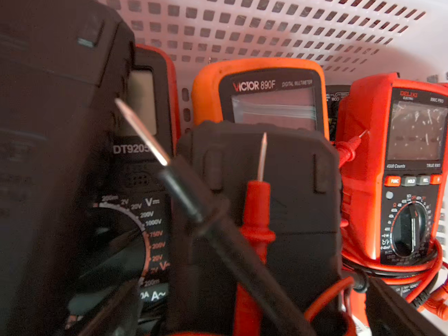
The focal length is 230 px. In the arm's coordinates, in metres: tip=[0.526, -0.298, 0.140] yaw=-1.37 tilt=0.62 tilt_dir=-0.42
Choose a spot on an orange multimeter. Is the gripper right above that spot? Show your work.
Orange multimeter: at (259, 86)
Where the gripper would land: (251, 291)
Error right in the picture ≈ 0.012 m
Error up in the picture ≈ 0.085 m
Picture right, in the arm's axes = (cos(yaw), sin(yaw)) = (cos(-1.37), sin(-1.37)) = (0.199, -0.980)
Picture up, in the arm's axes = (-sin(yaw), cos(yaw)) = (0.980, 0.199)
Move = error right × picture right + error up × picture up = 0.012 × (0.199, -0.980) + 0.085 × (0.980, 0.199) = (0.086, 0.005) m
New position = tip + move = (0.526, -0.298) + (0.086, 0.005) = (0.612, -0.293) m
Distance to move = √(0.086² + 0.005²) = 0.086 m
Lined up (within 0.02 m)? 0.086 ≥ 0.02, so no
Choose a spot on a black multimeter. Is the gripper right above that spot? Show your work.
Black multimeter: at (291, 175)
Where the gripper would land: (251, 291)
Error right in the picture ≈ 0.009 m
Error up in the picture ≈ 0.045 m
Picture right, in the arm's axes = (cos(yaw), sin(yaw)) = (cos(-1.37), sin(-1.37)) = (0.199, -0.980)
Picture up, in the arm's axes = (-sin(yaw), cos(yaw)) = (0.980, 0.199)
Move = error right × picture right + error up × picture up = 0.009 × (0.199, -0.980) + 0.045 × (0.980, 0.199) = (0.046, 0.000) m
New position = tip + move = (0.526, -0.298) + (0.046, 0.000) = (0.572, -0.298) m
Distance to move = √(0.046² + 0.000²) = 0.046 m
Lined up (within 0.02 m)? 0.046 ≥ 0.02, so no
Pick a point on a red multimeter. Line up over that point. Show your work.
Red multimeter: at (414, 175)
Where the gripper would land: (251, 291)
Error right in the picture ≈ 0.136 m
Error up in the picture ≈ 0.041 m
Picture right, in the arm's axes = (cos(yaw), sin(yaw)) = (cos(-1.37), sin(-1.37)) = (0.199, -0.980)
Picture up, in the arm's axes = (-sin(yaw), cos(yaw)) = (0.980, 0.199)
Move = error right × picture right + error up × picture up = 0.136 × (0.199, -0.980) + 0.041 × (0.980, 0.199) = (0.067, -0.125) m
New position = tip + move = (0.526, -0.298) + (0.067, -0.125) = (0.593, -0.423) m
Distance to move = √(0.067² + (-0.125)²) = 0.142 m
Already lined up (within 0.02 m)? 0.142 ≥ 0.02, so no
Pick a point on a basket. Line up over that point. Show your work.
Basket: at (442, 25)
Where the gripper would land: (251, 291)
Error right in the picture ≈ 0.170 m
Error up in the picture ≈ 0.150 m
Picture right, in the arm's axes = (cos(yaw), sin(yaw)) = (cos(-1.37), sin(-1.37)) = (0.199, -0.980)
Picture up, in the arm's axes = (-sin(yaw), cos(yaw)) = (0.980, 0.199)
Move = error right × picture right + error up × picture up = 0.170 × (0.199, -0.980) + 0.150 × (0.980, 0.199) = (0.181, -0.137) m
New position = tip + move = (0.526, -0.298) + (0.181, -0.137) = (0.707, -0.435) m
Distance to move = √(0.181² + (-0.137)²) = 0.227 m
Already lined up (within 0.02 m)? 0.227 ≥ 0.02, so no
